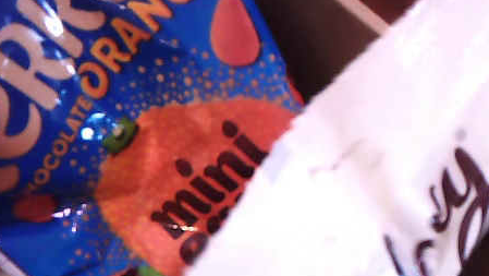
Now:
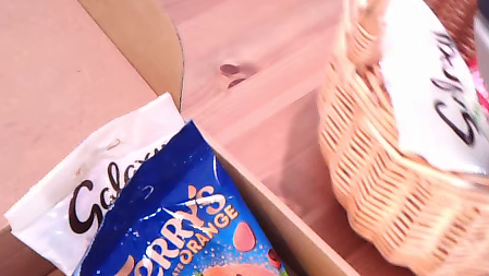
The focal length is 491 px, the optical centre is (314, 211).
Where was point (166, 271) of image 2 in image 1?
[48, 114]
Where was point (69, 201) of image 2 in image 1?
out of view
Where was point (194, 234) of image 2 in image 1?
[107, 20]
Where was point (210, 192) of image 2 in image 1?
out of view
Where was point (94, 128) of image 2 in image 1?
out of view
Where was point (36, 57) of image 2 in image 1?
out of view
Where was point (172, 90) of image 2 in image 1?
out of view
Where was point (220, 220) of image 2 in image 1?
out of view
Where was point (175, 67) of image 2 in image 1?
out of view
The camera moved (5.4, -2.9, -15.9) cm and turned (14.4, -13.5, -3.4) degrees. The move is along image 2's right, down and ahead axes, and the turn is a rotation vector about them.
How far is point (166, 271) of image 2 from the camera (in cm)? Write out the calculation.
Match in image 1: (48, 114)
Lens distortion: small
Without the rotation = (48, 114) rotated by (-14.4, 13.5, 3.4) degrees = (189, 231)
Shift in y = 231 - 271 = -40 px
Pixels from centre = 231 - 211 = 20 px
Depth = (focal length × move down - pixels from centre × move ahead) / shift = (491 × (-2.9) - 20 × (-15.9)) / (-40) = (-1423.9 - (-318)) / (-40) = -1105.9 / (-40) = 27.6 cm
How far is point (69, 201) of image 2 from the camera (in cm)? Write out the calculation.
Match in image 1: out of view, so can't triangulate
Depth by eye ≈ 28.8 cm
